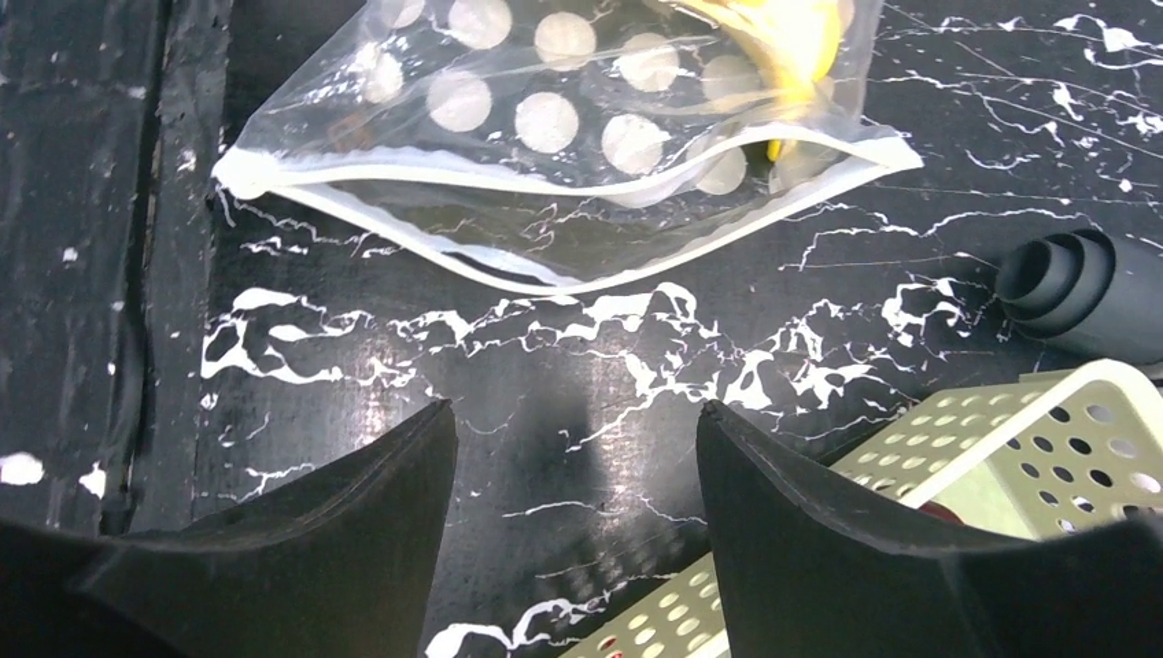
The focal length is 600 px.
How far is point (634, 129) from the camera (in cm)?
28.1
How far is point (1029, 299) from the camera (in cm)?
25.6
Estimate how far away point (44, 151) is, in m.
0.256
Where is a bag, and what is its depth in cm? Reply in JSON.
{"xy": [549, 124], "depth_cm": 27.7}
